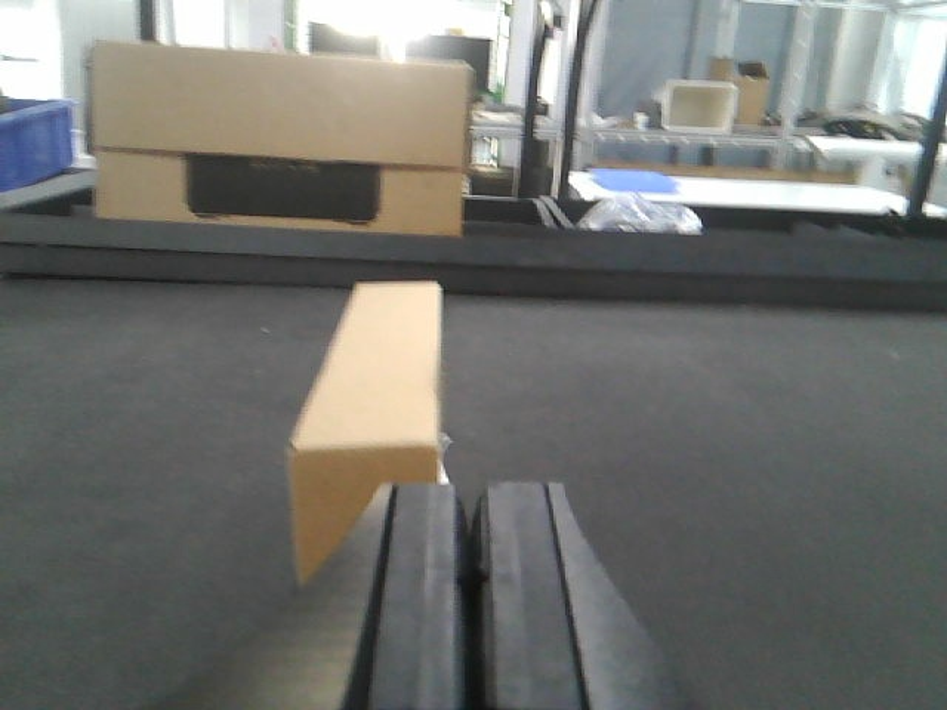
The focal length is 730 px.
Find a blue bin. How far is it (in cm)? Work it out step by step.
Position in the image: (34, 126)
Edge pixels: (36, 101), (36, 181)
Size in the image = 181 - 101 = 80 px
Real size ≈ 18.2 cm
Depth = focal length × real size / size in the image = 730 × 18.2 / 80 = 166.1 cm
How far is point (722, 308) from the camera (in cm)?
98.0
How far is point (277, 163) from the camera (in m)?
0.959
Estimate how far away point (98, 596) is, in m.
0.401
